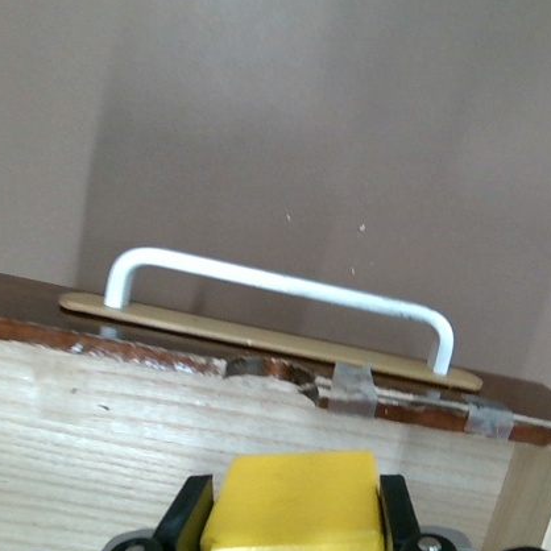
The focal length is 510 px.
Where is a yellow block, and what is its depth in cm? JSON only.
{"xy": [291, 545], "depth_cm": 12.6}
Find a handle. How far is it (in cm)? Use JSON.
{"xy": [143, 257], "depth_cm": 23.0}
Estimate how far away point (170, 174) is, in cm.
35.8
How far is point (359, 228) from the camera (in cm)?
37.7
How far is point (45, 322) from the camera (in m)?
0.201
